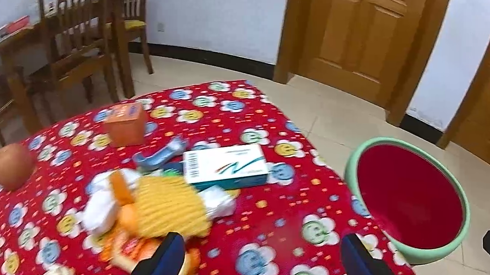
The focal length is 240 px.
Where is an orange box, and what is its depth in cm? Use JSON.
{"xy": [126, 123], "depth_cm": 26.3}
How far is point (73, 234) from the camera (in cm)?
18.9
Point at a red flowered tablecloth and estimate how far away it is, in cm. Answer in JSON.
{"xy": [260, 265], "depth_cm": 20.5}
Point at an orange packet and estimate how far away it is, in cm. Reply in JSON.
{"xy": [140, 251], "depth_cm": 17.5}
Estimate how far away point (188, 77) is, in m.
1.608
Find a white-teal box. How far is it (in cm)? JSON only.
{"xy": [225, 164], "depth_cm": 25.7}
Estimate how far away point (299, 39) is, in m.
1.529
